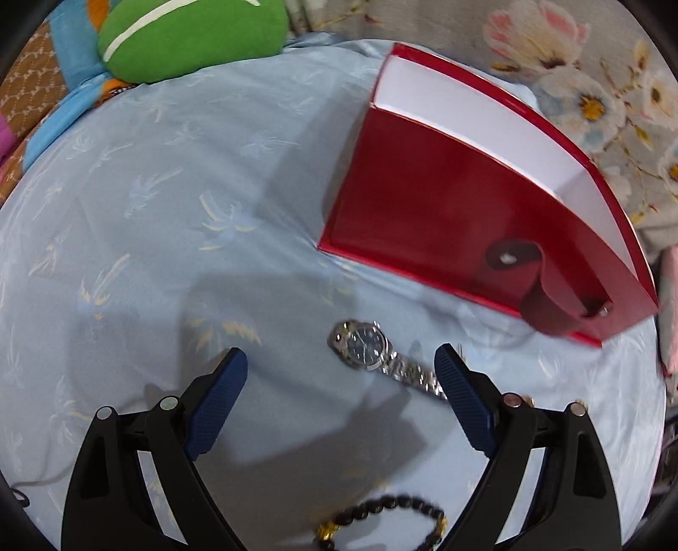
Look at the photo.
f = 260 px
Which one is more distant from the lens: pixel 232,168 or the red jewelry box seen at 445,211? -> Pixel 232,168.
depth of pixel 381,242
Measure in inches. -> 5.5 inches.
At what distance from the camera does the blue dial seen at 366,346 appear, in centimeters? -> 12.6 centimeters.
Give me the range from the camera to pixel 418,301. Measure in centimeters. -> 14.8 centimeters.
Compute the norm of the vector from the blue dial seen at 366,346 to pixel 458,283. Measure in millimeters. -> 73 millimeters.
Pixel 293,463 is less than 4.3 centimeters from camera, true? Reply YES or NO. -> NO.
